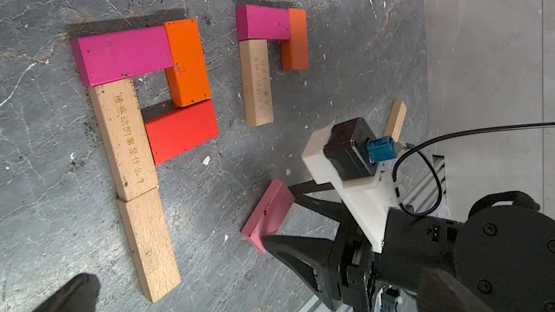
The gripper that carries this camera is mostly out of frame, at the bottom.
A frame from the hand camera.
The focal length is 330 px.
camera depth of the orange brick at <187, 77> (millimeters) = 248
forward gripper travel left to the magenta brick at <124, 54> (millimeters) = 144
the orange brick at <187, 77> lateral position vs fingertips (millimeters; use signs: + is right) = -54
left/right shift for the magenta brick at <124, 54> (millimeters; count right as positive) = -87
